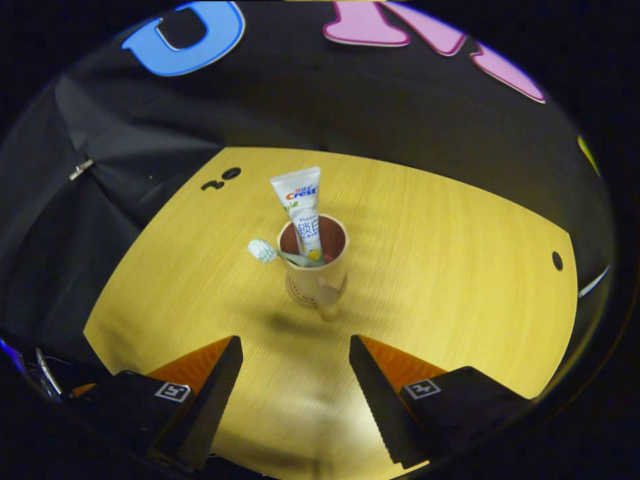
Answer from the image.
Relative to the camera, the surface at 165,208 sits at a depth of 48.3 cm.
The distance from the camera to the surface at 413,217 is 36.8 cm.
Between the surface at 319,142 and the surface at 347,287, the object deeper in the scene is the surface at 319,142.
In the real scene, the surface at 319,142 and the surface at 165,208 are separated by 46.1 cm, point to point.
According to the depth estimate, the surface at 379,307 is 28.4 cm from the camera.
